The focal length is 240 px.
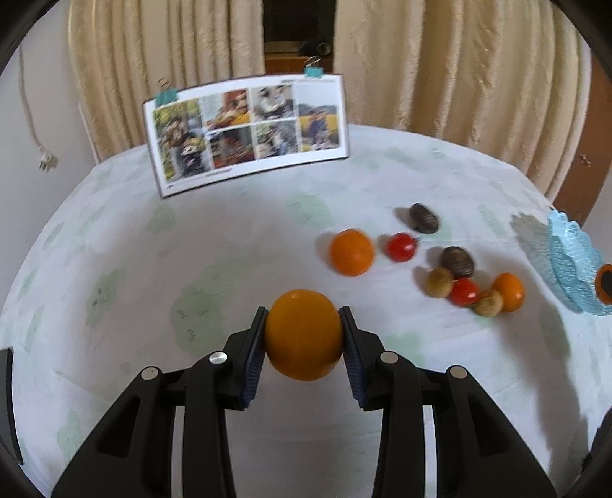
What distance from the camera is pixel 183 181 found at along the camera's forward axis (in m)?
0.284

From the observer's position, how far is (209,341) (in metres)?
0.159

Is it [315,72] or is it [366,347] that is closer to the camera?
[366,347]

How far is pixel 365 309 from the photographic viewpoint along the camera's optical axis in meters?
0.180

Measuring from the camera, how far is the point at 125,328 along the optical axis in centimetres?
15.6

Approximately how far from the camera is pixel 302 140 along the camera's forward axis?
0.320m

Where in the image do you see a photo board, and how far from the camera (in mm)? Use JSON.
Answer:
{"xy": [249, 132], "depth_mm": 288}

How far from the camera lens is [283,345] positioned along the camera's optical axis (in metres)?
0.093

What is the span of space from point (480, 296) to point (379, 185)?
0.201 meters

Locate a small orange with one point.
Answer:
(509, 291)

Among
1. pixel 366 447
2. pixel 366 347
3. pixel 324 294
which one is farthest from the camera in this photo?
pixel 324 294

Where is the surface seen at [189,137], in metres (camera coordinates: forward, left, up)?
(0.260, 0.152, 0.154)

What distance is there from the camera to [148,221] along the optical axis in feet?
0.823

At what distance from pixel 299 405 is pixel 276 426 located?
21mm

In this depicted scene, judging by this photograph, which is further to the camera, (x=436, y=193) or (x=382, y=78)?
(x=382, y=78)

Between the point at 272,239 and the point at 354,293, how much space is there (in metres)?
0.096

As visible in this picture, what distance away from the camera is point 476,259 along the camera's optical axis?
21.8cm

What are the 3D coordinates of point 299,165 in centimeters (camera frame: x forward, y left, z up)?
(33.9, 0.6, 13.3)

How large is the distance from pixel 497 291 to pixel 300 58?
715 mm

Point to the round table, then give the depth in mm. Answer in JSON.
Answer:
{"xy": [153, 249], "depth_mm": 220}
